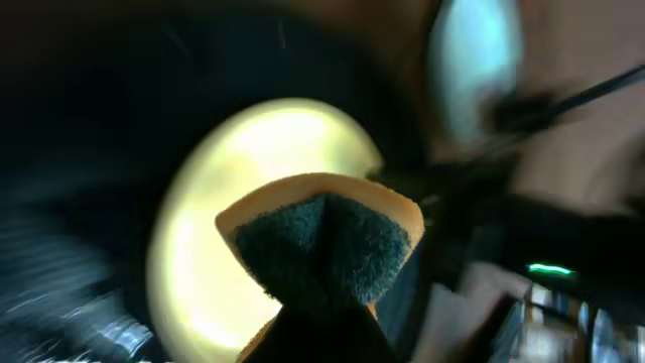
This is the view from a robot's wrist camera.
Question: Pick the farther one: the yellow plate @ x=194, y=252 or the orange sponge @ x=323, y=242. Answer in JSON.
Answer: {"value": "yellow plate"}

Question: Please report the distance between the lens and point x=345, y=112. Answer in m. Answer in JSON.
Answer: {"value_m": 0.276}

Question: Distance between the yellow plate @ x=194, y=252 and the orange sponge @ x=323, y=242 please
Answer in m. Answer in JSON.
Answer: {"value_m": 0.135}

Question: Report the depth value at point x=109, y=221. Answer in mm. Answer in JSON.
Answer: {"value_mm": 170}

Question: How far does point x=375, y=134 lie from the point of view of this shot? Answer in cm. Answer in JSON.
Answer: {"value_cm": 30.1}

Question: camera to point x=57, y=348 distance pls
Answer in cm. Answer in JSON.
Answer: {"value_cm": 15.8}

